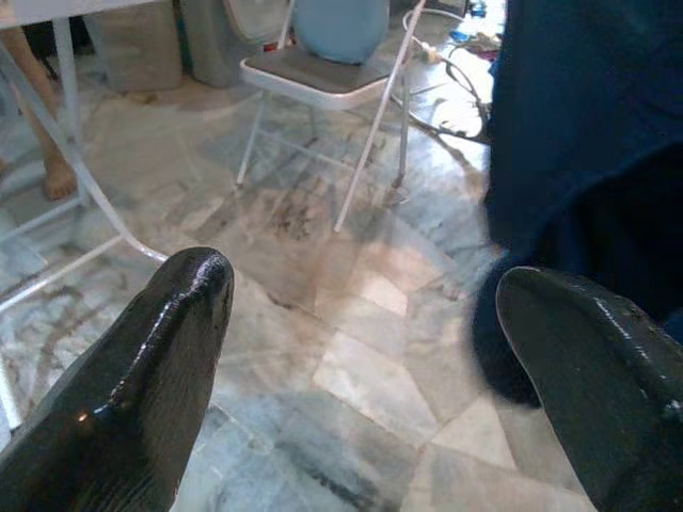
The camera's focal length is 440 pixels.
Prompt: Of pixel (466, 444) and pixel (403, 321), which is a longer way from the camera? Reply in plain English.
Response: Pixel (403, 321) lies farther out.

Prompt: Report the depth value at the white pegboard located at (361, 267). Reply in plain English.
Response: I'd need a view that shows the white pegboard, and this one doesn't.

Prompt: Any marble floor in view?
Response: yes

